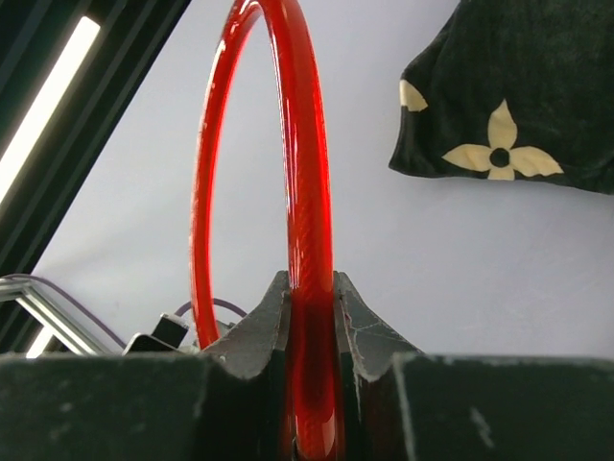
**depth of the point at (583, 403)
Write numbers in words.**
Thirty-one millimetres.

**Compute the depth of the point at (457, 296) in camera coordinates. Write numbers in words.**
Six hundred forty millimetres.

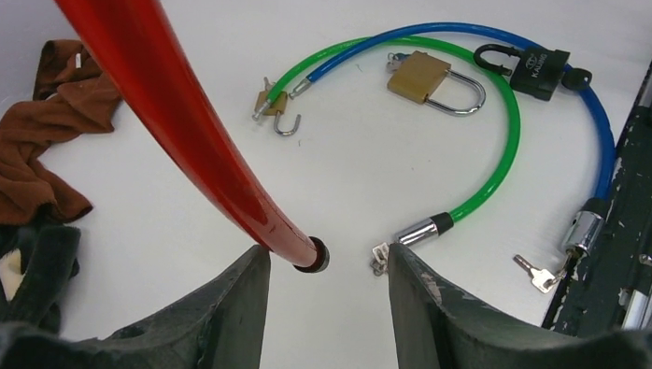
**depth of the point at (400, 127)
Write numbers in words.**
Four hundred seventy-two millimetres.

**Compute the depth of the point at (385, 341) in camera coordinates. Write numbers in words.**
Three hundred fifty-three millimetres.

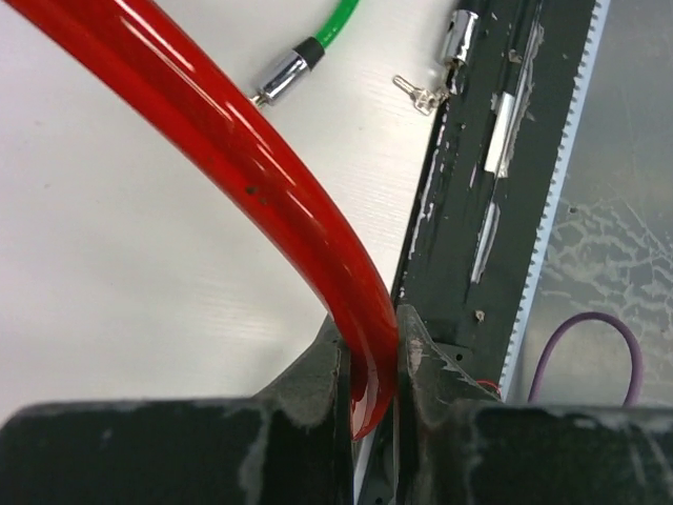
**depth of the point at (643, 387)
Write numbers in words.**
Four hundred thirty-three millimetres.

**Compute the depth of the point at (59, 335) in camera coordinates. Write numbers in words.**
Three hundred fifty-seven millimetres.

